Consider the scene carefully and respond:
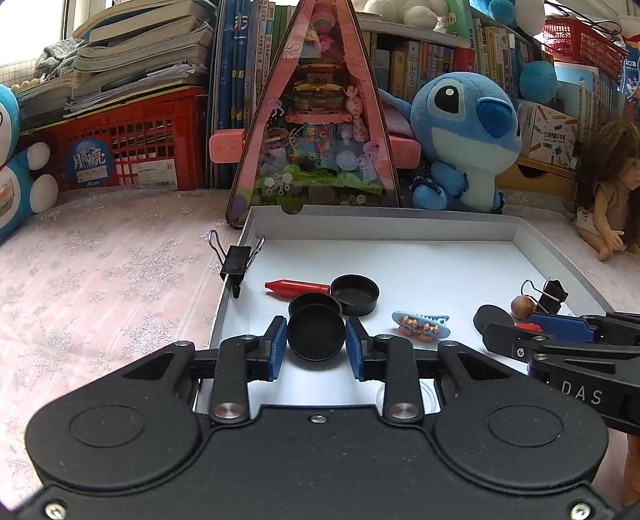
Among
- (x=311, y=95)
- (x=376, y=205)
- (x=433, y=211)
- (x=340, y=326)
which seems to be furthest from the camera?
(x=376, y=205)

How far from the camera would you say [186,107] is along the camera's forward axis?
0.305m

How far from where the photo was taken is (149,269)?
8.83 inches

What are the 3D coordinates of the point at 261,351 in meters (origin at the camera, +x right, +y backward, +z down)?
(-0.021, -0.104, 0.036)

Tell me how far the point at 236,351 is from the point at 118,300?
160 millimetres

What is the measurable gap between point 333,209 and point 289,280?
0.096 m

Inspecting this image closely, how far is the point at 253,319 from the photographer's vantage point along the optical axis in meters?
0.188

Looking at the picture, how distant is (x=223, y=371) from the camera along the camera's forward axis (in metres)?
0.076

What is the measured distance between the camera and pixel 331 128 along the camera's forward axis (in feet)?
0.896

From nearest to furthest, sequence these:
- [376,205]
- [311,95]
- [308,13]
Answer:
1. [308,13]
2. [311,95]
3. [376,205]

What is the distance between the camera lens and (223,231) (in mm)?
286

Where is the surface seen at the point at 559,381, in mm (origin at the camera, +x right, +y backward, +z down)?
(101, -85, 54)

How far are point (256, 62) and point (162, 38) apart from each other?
125 millimetres

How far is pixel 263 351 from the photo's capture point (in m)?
0.104

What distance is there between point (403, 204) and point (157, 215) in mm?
277

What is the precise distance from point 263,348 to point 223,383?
3.5cm

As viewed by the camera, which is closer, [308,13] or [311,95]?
[308,13]

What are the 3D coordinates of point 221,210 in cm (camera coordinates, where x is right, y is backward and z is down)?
(-10.9, -32.1, -4.7)

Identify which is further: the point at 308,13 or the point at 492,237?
the point at 492,237

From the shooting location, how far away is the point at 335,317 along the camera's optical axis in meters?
0.163

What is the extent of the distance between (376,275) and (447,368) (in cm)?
16.1

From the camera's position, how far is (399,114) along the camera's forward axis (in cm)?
31.0
